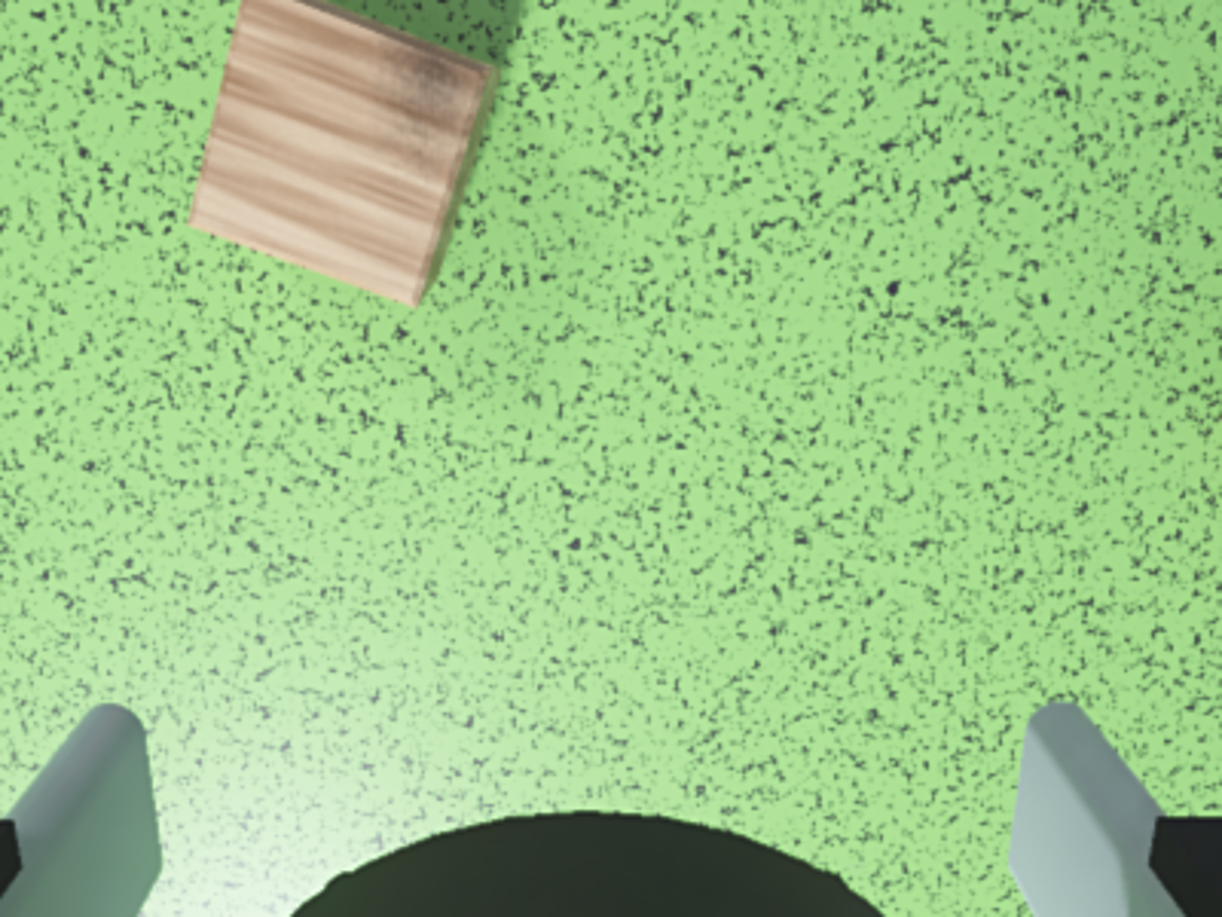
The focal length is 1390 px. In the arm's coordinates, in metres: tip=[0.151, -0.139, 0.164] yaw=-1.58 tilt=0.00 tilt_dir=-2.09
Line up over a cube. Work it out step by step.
Cube: at (340, 142)
Where the gripper would land: (584, 497)
Gap right in the image ≈ -0.038 m
Gap up in the image ≈ 0.067 m
Image right, in the arm's axes = (cos(yaw), sin(yaw)) = (cos(-1.58), sin(-1.58)) = (-0.009, -1.000)
Image up, in the arm's axes = (-sin(yaw), cos(yaw)) = (1.000, -0.009)
Move = gap right × image right + gap up × image up = -0.038 × (-0.009, -1.000) + 0.067 × (1.000, -0.009) = (0.067, 0.037) m
Target = tip + move = (0.151, -0.139) + (0.067, 0.037) = (0.218, -0.102) m
Distance to move = √(0.067² + 0.037²) = 0.077 m
Lined up before the move (within 0.02 m)? 0.077 ≥ 0.02, so no
